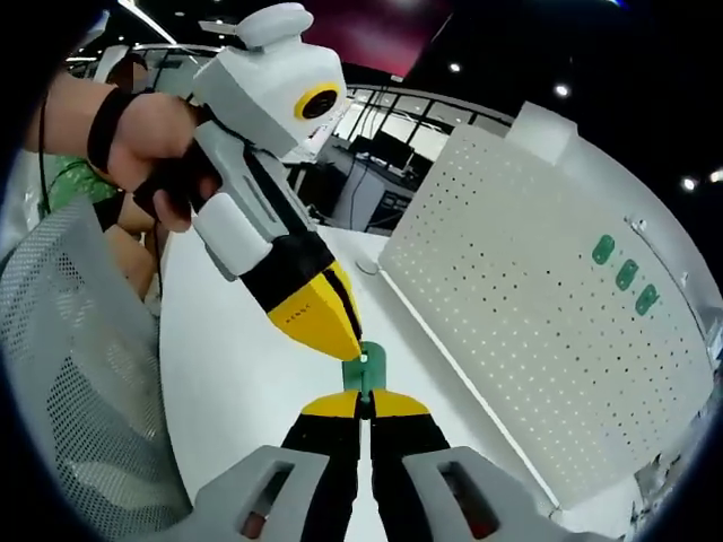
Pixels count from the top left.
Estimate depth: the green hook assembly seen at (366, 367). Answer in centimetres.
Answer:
12.8
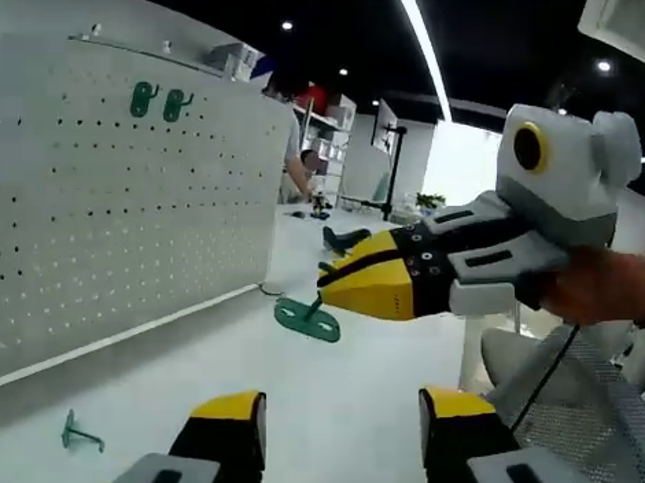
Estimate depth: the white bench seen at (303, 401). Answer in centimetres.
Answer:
30.2
